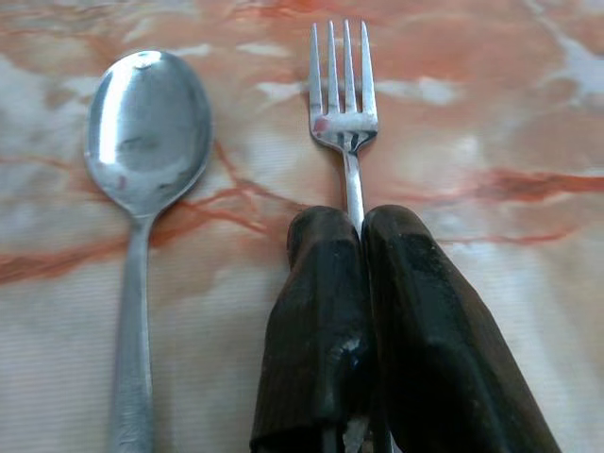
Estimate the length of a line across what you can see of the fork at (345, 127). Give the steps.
Real span ~ 2.3 cm
Edge pixels: (310, 128), (377, 127)
Span in pixels = sqrt((377 - 310)**2 + (128 - 127)**2) = 67 px
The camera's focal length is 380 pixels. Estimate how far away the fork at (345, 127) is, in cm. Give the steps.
Depth = focal length * real span / span in pixels = 380 * 2.3 / 67 = 13.0 cm
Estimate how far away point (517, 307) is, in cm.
9.6
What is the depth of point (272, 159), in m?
0.125
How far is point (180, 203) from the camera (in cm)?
11.6
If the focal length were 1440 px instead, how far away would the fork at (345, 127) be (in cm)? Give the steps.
Depth = focal length * real span / span in pixels = 1440 * 2.3 / 67 = 49.4 cm
